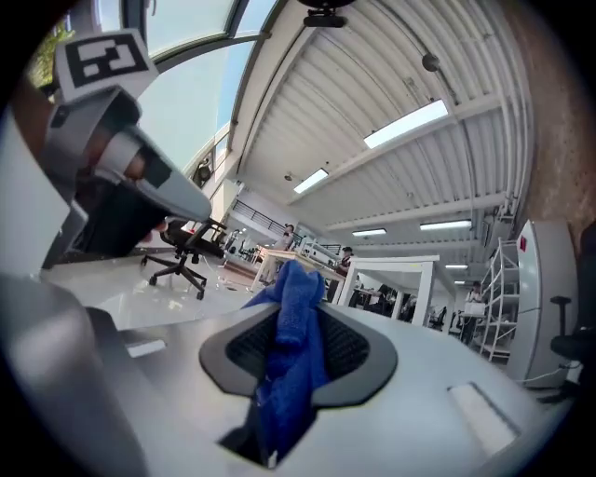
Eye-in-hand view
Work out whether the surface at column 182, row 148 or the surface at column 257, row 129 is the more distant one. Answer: The surface at column 257, row 129
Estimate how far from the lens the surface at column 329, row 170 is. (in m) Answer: 2.92 metres
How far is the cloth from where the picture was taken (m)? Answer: 0.07 metres
